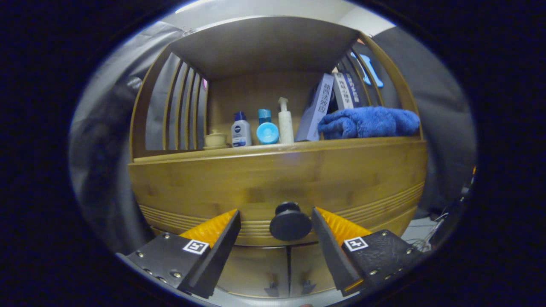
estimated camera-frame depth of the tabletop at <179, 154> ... 150 millimeters
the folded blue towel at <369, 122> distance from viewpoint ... 157 millimeters
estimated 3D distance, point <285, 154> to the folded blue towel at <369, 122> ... 132 millimeters
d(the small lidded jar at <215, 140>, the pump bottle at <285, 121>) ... 233 millimeters
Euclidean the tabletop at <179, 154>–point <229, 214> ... 108 millimeters
